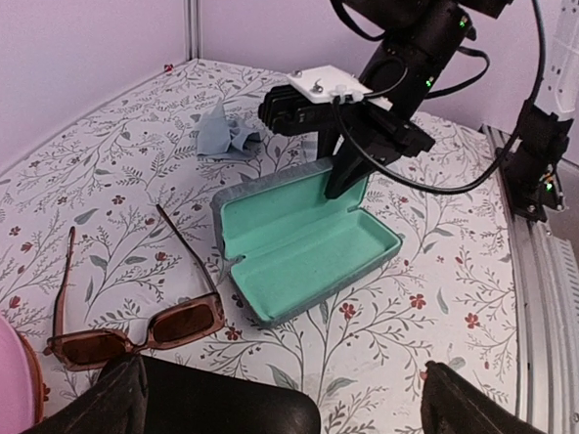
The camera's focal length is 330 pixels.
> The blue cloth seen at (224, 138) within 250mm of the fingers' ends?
nope
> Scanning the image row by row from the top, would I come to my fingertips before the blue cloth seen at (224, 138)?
nope
